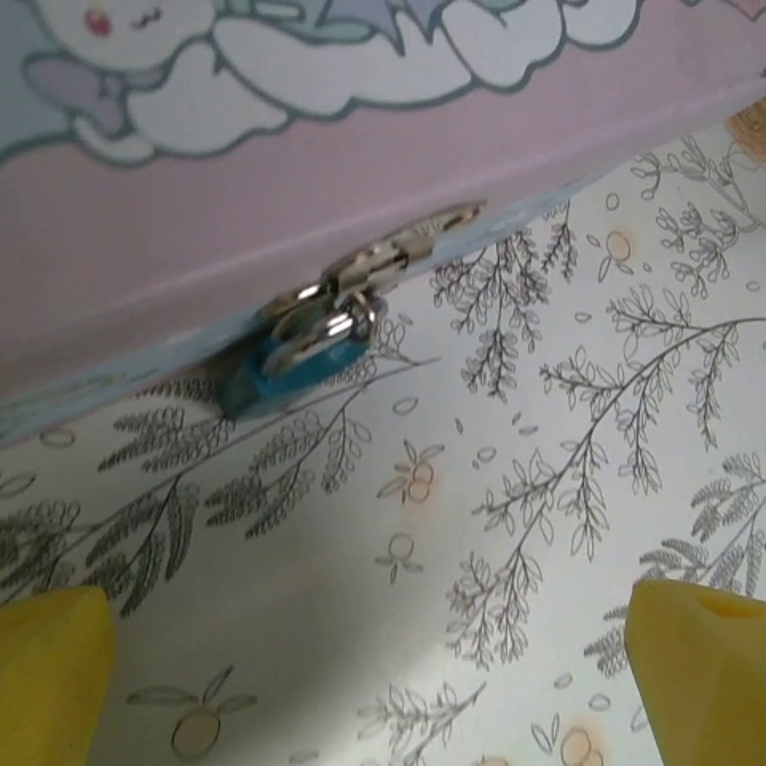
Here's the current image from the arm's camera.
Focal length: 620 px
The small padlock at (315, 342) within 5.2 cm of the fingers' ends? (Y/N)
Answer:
Y
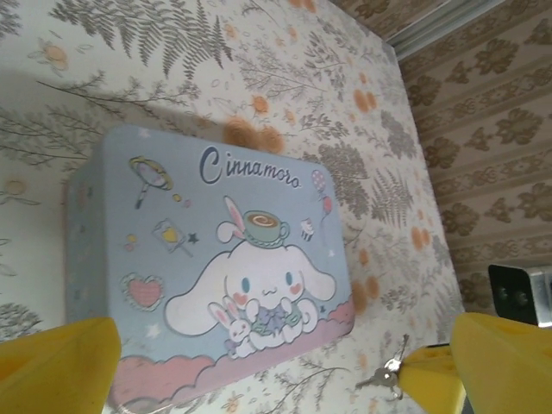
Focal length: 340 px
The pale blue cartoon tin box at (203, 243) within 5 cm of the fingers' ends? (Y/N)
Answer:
N
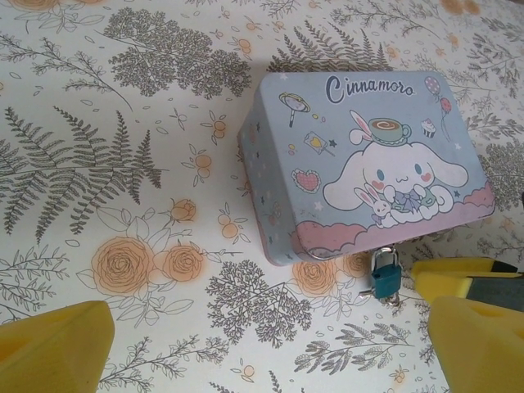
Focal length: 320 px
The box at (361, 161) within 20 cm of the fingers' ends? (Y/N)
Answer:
Y
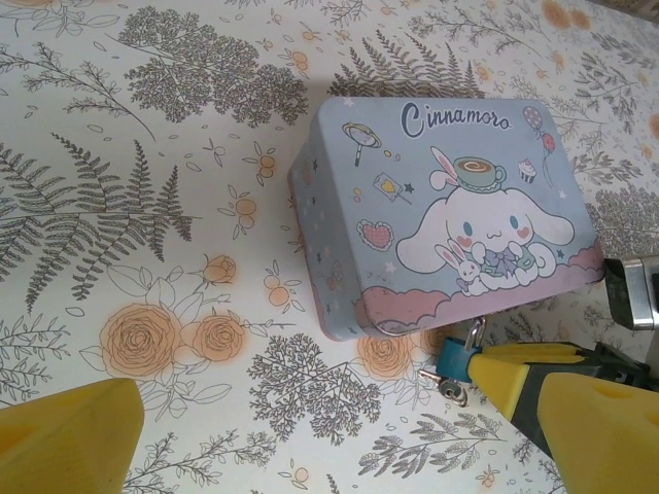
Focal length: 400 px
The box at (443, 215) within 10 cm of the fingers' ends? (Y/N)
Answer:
N
